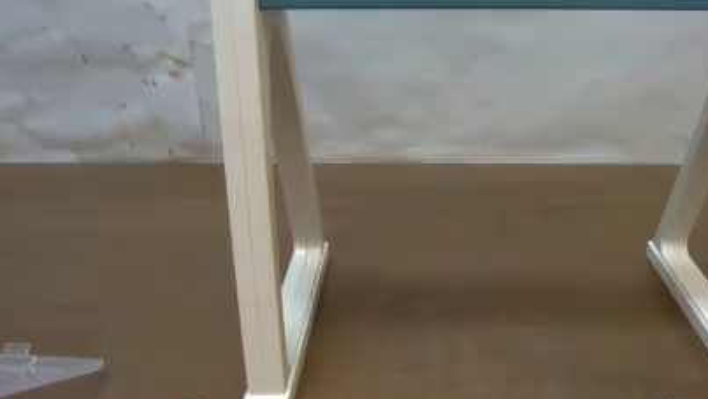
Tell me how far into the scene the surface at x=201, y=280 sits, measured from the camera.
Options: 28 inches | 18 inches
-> 18 inches
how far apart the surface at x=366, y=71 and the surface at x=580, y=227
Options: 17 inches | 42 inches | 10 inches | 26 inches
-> 10 inches
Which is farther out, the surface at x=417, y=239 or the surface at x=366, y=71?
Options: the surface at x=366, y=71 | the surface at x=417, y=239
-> the surface at x=366, y=71
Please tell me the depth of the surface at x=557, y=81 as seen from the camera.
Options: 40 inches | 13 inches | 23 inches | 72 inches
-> 23 inches
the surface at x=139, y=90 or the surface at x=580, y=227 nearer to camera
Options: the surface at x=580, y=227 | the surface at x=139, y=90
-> the surface at x=580, y=227
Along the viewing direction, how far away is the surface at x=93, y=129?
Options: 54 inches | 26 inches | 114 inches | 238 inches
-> 26 inches
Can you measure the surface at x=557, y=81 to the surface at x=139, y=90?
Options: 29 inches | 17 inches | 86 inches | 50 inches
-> 17 inches
